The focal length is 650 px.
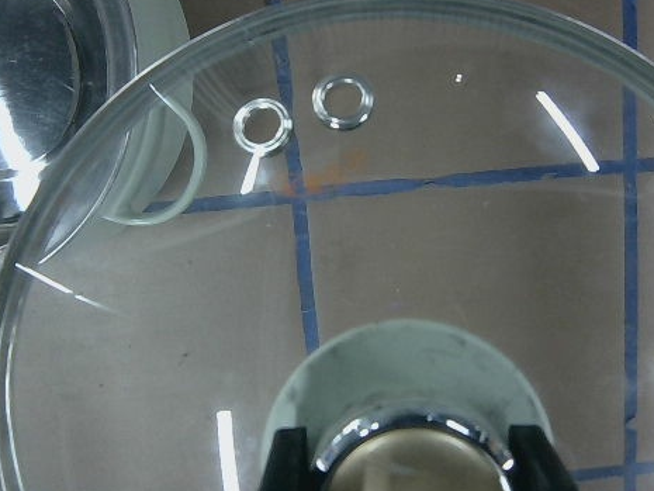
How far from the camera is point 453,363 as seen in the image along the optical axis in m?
0.16

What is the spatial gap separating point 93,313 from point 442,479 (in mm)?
312

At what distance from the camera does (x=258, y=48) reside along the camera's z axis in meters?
0.19

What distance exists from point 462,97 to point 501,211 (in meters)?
0.09

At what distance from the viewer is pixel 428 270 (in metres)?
0.47

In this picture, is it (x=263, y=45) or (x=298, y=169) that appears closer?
(x=263, y=45)

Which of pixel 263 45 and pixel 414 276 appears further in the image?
pixel 414 276

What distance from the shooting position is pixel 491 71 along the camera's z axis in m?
0.39

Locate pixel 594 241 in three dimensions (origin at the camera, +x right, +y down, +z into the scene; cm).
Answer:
(19.1, -0.3, 45.9)

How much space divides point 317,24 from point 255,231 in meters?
0.26

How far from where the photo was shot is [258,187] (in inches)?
17.06

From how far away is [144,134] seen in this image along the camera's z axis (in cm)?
32.9

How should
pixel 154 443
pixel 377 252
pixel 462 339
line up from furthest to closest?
pixel 377 252 > pixel 154 443 > pixel 462 339

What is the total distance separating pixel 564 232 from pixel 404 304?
125 millimetres

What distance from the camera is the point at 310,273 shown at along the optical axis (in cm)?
46.4

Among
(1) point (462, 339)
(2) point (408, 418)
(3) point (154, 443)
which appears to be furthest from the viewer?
(3) point (154, 443)

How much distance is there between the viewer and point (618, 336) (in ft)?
1.56

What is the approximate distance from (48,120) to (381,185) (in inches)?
8.47

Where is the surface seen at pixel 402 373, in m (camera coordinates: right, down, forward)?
(0.018, 0.030, 0.153)

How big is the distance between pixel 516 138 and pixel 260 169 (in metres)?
0.17

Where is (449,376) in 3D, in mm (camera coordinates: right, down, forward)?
(29, 31, 153)

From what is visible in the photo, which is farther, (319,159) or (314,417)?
(319,159)

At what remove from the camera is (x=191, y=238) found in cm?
42.5
